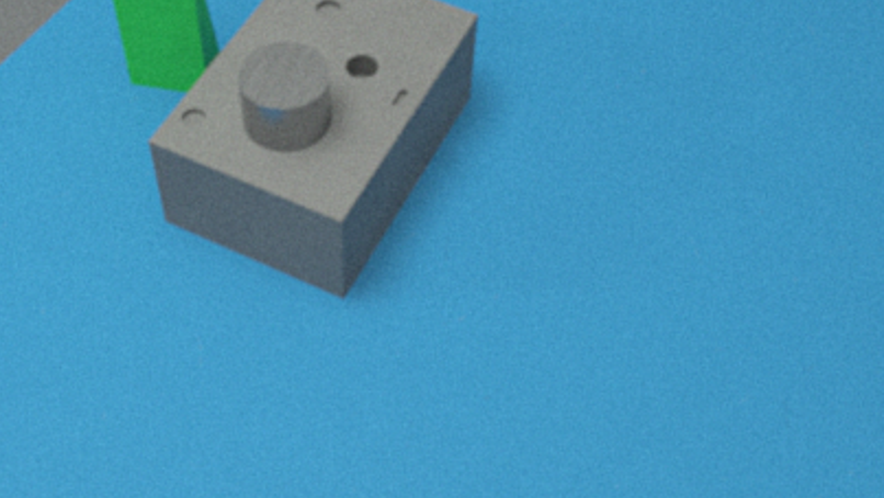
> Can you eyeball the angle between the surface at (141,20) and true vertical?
0 deg.
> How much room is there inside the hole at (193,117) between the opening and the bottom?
0.3 centimeters.
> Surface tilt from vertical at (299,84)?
90 deg.
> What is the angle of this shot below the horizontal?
55 deg.
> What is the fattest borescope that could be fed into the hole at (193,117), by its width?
1.3 centimeters.
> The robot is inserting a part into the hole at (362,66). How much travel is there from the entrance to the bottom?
1.7 centimeters.
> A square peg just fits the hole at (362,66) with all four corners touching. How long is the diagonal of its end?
1.8 centimeters.
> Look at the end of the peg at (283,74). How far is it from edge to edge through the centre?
4.7 centimeters.
